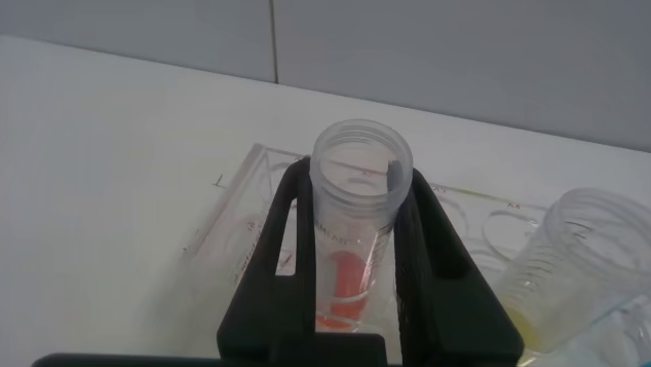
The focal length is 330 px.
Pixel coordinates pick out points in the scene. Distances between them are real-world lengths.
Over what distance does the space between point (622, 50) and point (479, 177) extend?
5.84 inches

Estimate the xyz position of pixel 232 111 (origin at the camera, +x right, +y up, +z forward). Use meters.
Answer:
(-0.095, 0.073, 0.340)

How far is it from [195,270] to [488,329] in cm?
18.9

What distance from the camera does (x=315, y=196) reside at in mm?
112

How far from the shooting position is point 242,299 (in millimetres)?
75

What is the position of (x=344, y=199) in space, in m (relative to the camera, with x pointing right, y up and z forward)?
(0.006, -0.005, 0.102)

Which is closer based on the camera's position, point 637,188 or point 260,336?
point 260,336

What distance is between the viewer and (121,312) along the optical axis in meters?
0.193

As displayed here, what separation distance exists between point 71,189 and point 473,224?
312mm

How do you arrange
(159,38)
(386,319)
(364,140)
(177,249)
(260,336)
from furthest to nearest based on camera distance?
(159,38), (177,249), (386,319), (364,140), (260,336)

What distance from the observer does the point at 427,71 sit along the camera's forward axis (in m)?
0.318

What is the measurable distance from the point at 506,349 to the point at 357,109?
11.93 inches

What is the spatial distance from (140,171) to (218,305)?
0.147 m

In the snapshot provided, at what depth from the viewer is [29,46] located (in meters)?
0.429

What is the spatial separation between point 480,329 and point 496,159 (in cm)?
26.7

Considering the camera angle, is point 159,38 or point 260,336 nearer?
point 260,336

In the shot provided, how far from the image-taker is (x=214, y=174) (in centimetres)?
27.6

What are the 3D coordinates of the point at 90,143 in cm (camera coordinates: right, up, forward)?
(-21.3, 3.6, 29.9)

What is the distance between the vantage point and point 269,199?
0.845ft

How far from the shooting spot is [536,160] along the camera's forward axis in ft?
0.980

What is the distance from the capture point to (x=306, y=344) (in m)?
0.065

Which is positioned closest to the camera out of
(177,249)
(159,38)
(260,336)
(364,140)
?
(260,336)

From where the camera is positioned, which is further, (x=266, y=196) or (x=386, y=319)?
(x=266, y=196)
